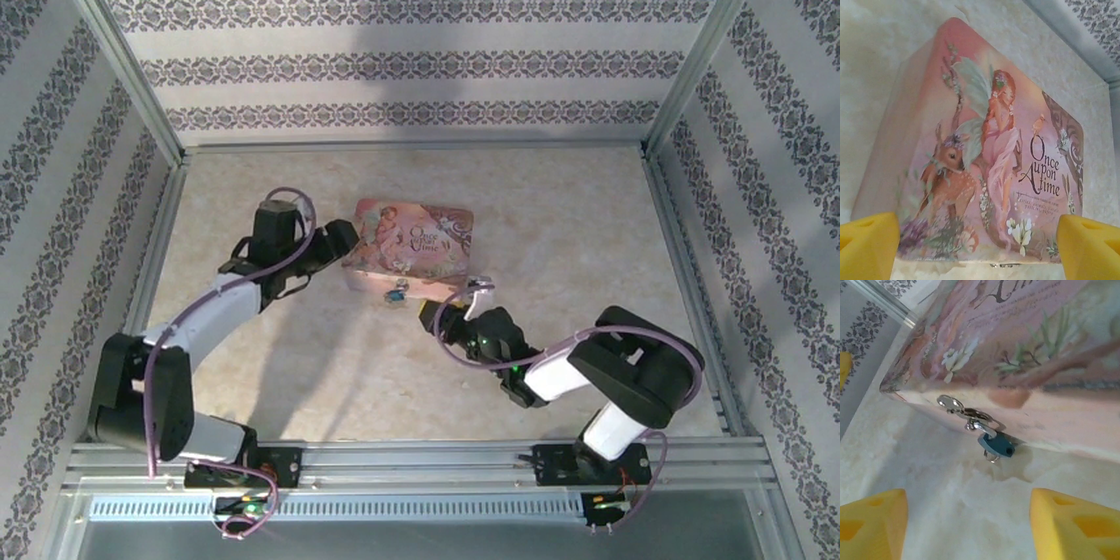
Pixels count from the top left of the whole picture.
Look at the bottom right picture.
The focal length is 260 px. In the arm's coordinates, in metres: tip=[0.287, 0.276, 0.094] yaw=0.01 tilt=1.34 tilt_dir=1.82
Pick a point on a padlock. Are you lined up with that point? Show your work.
Padlock: at (997, 443)
Where the gripper would land if lowered straight down: (969, 502)
Offset right in the image ≈ -0.030 m (measured parallel to the ground, though from here the point appears right of the landing spot)
Offset up in the image ≈ 0.072 m
Image right, in the arm's axes = (cos(yaw), sin(yaw)) = (cos(0.01), sin(0.01)) = (1.000, 0.010)
Image up, in the arm's axes = (-sin(yaw), cos(yaw)) = (-0.010, 1.000)
Move = offset right × image right + offset up × image up = -0.030 × (1.000, 0.010) + 0.072 × (-0.010, 1.000) = (-0.031, 0.072) m
New position = tip + move = (0.287, 0.276) + (-0.031, 0.072) = (0.256, 0.348) m
Length of the move = √((-0.031)² + 0.072²) = 0.078 m
Lined up (within 0.02 m)? 0.078 ≥ 0.02, so no
